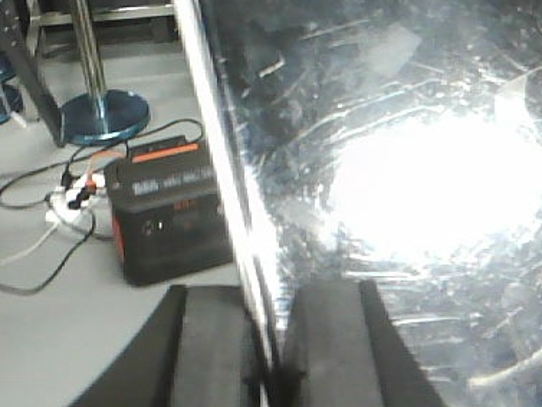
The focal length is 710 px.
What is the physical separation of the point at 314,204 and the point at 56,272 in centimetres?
144.7

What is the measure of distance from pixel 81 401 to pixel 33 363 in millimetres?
1344

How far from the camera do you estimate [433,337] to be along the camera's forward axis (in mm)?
203

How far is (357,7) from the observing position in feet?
0.69

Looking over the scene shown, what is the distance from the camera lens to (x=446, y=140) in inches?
8.79

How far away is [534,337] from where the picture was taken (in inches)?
8.30

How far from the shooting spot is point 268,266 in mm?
165

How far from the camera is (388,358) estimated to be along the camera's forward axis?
9.2 cm

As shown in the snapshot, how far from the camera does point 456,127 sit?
0.739ft

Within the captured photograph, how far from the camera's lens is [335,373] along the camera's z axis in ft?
0.29

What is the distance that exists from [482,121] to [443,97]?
0.050 feet

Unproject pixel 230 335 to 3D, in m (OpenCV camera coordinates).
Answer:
(-0.005, 0.018, 0.099)

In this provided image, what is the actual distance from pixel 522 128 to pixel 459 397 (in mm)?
91

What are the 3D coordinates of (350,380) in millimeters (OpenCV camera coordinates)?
(9, 21, 88)

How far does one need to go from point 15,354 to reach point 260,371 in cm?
136.0

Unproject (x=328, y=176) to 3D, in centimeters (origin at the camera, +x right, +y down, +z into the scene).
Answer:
(1.6, -0.8, 20.0)

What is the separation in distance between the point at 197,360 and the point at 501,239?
155mm

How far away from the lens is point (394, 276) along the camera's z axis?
0.21 metres
